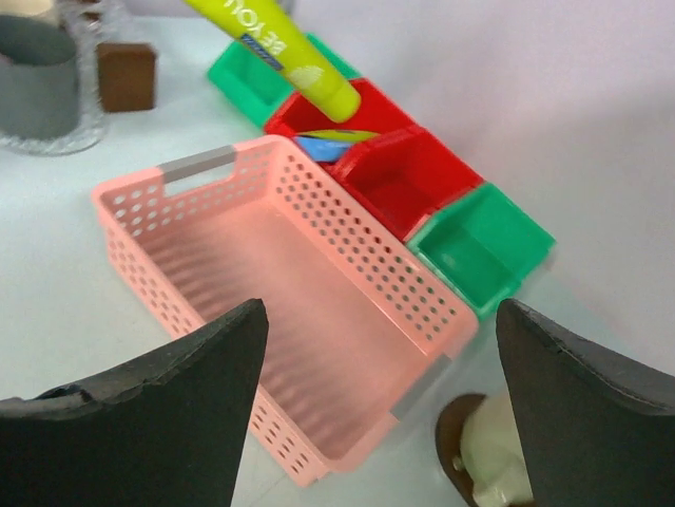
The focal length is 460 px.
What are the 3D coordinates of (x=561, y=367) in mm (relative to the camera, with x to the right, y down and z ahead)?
(47, 24, 91)

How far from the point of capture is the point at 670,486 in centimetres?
5.8

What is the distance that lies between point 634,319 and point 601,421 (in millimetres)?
644

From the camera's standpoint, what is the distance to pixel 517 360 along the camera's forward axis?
0.398ft

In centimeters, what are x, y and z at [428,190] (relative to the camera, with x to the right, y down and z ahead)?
(13.3, -9.1, 64.9)

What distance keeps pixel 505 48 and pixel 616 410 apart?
0.661 meters

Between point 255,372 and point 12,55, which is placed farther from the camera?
point 12,55

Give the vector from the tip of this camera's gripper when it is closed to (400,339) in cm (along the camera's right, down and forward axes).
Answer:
(5.3, 7.3, 32.5)

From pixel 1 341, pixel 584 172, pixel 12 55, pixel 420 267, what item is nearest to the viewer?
pixel 1 341

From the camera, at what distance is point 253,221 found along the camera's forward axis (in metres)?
0.518

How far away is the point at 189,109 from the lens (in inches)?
24.13

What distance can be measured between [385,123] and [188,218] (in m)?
0.320

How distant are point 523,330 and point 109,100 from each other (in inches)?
22.31

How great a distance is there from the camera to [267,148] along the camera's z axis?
1.610 ft

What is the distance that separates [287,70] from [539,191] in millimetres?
478

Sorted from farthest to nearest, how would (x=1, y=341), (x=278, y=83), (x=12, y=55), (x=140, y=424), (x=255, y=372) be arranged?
(x=278, y=83) → (x=12, y=55) → (x=1, y=341) → (x=255, y=372) → (x=140, y=424)

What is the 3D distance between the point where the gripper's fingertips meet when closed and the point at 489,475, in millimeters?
263

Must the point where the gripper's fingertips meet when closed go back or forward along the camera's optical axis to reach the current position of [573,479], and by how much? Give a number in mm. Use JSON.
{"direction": "back", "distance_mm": 63}

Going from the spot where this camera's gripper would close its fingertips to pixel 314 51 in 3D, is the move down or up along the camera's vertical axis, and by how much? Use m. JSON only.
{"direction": "up", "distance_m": 0.152}

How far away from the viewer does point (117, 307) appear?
0.406 m

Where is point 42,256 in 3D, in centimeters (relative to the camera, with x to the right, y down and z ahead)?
(-25.5, 0.2, 41.8)

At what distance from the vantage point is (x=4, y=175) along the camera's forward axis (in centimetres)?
46.0

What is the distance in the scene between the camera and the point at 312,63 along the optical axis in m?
0.303

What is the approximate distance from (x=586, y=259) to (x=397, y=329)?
0.336 meters

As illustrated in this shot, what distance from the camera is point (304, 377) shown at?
41.2 centimetres

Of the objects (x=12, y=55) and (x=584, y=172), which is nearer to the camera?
(x=12, y=55)

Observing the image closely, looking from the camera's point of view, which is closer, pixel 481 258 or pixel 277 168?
pixel 277 168
